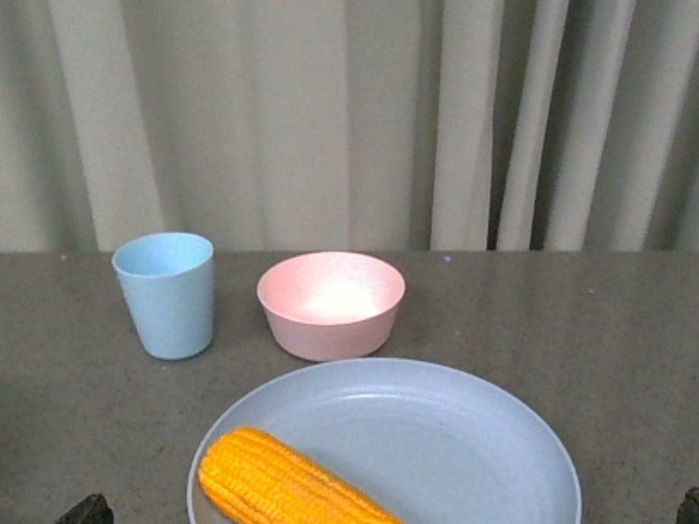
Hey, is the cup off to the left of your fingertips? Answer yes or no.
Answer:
yes
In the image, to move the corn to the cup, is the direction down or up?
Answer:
up
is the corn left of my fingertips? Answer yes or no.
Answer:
yes
